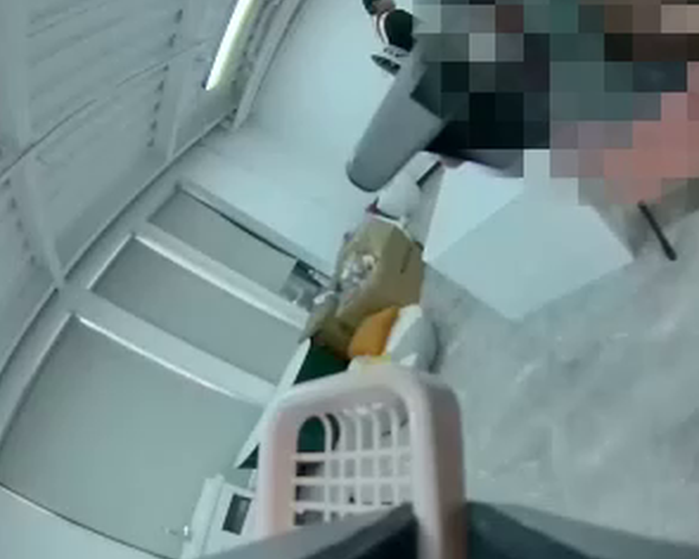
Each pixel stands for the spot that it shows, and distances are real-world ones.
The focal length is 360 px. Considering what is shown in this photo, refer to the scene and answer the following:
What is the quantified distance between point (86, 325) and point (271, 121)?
3513 millimetres

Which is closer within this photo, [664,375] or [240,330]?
[664,375]

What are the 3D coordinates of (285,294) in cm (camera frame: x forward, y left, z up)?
(411.2, 72.4, -16.6)

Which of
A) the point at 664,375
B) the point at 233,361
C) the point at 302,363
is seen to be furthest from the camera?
the point at 233,361

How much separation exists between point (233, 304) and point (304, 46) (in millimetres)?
3179

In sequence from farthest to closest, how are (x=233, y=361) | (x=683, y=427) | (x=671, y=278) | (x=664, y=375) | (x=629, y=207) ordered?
(x=233, y=361) > (x=629, y=207) > (x=671, y=278) > (x=664, y=375) > (x=683, y=427)

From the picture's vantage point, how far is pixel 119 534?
7.335 ft

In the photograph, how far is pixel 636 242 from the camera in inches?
46.53

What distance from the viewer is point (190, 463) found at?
2791 millimetres

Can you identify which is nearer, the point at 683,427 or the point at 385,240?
the point at 683,427

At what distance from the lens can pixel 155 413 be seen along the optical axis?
2876 mm

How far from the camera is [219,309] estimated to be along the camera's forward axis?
3628 mm

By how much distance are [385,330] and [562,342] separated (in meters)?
1.32

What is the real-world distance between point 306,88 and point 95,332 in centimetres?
368.6

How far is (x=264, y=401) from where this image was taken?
3.26 metres

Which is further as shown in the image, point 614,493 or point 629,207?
point 629,207

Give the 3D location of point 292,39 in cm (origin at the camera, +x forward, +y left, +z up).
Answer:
(414.7, 77.5, 294.0)

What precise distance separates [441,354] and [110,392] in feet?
9.02

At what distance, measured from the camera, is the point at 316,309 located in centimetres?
343.6

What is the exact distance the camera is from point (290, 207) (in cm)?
455.9

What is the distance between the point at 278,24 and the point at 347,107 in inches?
51.21

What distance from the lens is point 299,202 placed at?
15.332 feet

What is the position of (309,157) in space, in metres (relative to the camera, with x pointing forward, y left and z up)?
(5.206, 0.601, 1.755)
